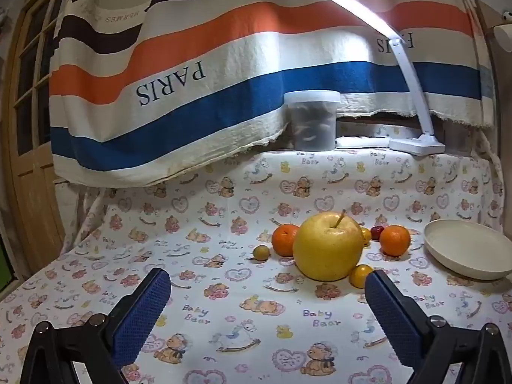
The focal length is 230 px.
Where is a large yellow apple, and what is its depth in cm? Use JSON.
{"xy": [326, 251], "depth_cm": 24.9}
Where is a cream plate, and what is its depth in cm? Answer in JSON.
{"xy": [455, 241], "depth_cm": 30.1}
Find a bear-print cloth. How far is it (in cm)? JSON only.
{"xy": [253, 350], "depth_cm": 17.7}
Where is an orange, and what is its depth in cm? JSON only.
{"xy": [395, 238], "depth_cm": 29.7}
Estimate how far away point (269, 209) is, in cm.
40.9
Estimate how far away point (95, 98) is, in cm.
31.0
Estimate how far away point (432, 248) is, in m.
0.271
